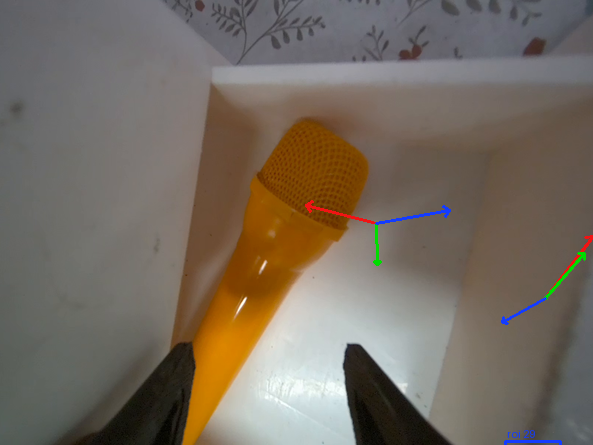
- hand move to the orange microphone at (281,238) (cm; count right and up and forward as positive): (0.5, 3.4, 2.7)
